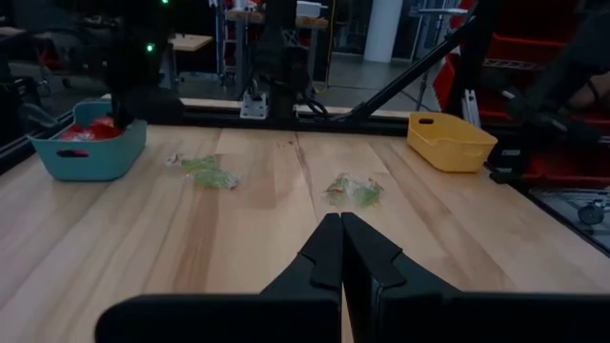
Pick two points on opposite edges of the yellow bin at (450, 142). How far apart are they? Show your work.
Actual span ≈ 15.1 cm
Edge pixels: (409, 123), (484, 161)
Span in pixels = √((484 - 409)² + (161 - 123)²) = 84 px
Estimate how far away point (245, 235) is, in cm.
32.7
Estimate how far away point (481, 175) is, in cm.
51.7
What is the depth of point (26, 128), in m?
0.482
